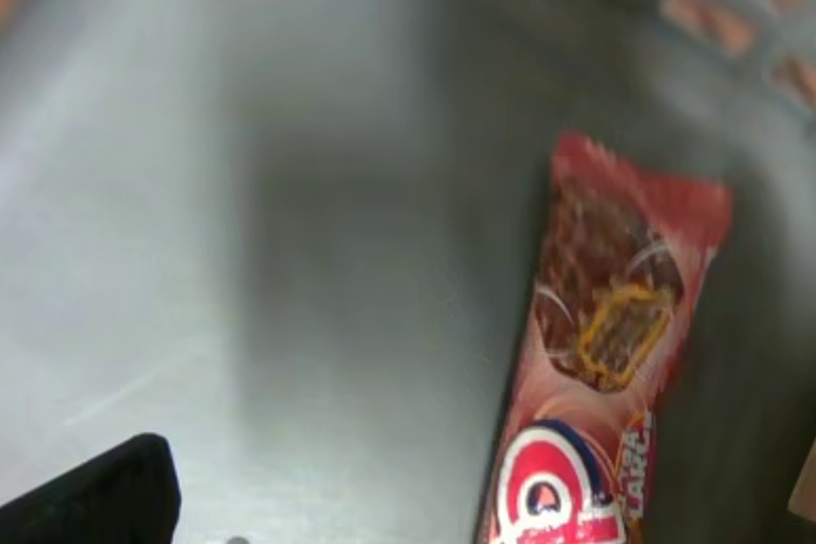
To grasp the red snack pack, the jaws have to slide right.
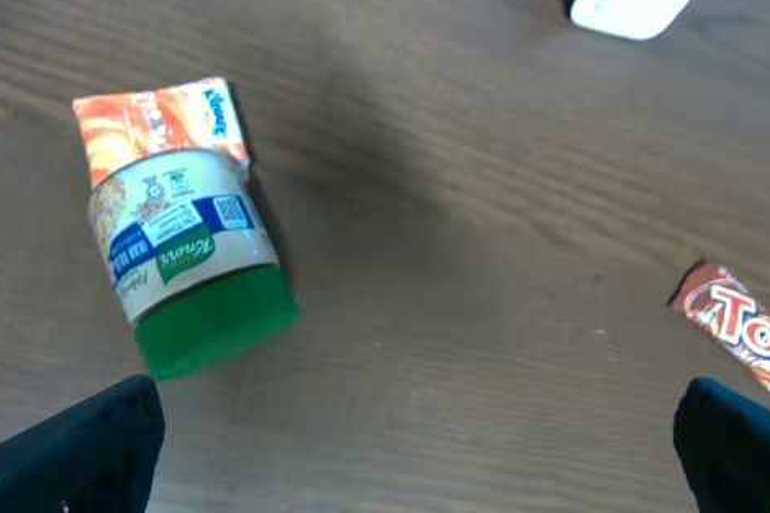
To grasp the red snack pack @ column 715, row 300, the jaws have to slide right.
